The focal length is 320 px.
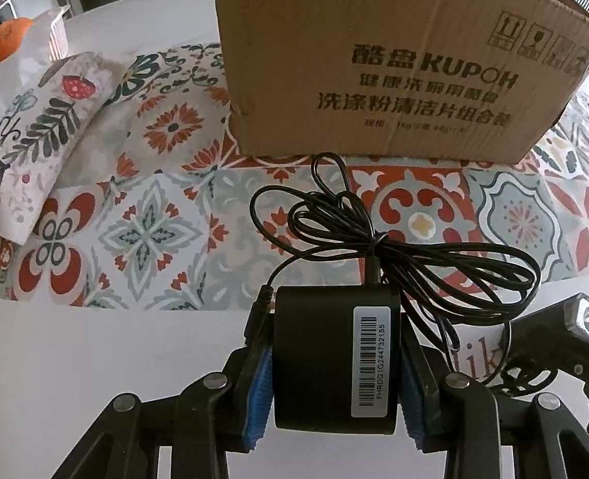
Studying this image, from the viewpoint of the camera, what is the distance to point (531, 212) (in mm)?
203

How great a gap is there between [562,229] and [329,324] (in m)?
0.238

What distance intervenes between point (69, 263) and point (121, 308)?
0.209 ft

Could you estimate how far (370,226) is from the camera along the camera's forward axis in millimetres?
120

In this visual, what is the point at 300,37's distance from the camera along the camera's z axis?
0.432ft

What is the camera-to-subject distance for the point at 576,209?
0.205 m

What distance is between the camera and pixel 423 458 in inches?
5.36

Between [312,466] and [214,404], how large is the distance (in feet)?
0.356

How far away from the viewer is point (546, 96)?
14.4cm

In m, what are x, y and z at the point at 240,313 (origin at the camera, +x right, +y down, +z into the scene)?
(-0.032, 0.042, 0.177)

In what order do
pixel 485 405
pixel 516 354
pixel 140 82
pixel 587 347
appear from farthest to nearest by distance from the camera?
pixel 140 82 → pixel 516 354 → pixel 587 347 → pixel 485 405

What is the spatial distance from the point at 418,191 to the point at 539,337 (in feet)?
0.430

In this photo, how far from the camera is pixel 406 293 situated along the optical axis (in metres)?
0.117

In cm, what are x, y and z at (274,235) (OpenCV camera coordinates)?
(-1.2, -0.3, 19.7)

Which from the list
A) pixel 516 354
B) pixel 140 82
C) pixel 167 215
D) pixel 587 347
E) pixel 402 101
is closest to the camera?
pixel 587 347

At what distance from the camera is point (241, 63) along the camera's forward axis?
14.5 centimetres

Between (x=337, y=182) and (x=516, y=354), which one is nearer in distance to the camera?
(x=516, y=354)

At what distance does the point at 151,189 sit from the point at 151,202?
1.2 centimetres

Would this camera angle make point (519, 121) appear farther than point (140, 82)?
No

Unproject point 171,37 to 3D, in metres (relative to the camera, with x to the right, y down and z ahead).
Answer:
(-0.163, -0.252, 0.319)

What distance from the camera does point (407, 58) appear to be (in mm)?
139

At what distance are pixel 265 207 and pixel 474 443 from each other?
0.588 ft

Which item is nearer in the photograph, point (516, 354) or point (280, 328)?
point (280, 328)
